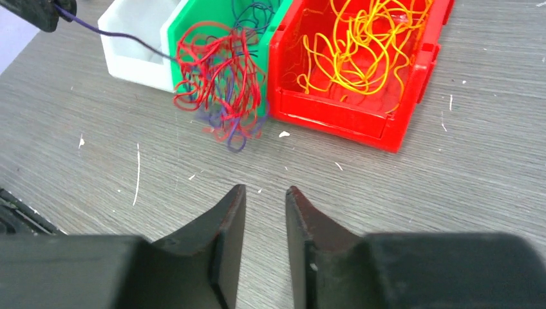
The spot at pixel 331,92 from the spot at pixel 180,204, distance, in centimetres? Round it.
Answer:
That's roughly 19 cm.
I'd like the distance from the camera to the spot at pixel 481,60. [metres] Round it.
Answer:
About 0.25 m.
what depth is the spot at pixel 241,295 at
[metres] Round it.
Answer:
0.23 m from the camera.
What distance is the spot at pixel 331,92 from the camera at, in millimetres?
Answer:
It's 279 mm away.
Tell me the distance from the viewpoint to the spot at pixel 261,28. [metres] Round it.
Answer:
Roughly 0.35 m.
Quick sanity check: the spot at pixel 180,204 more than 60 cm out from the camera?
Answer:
No.
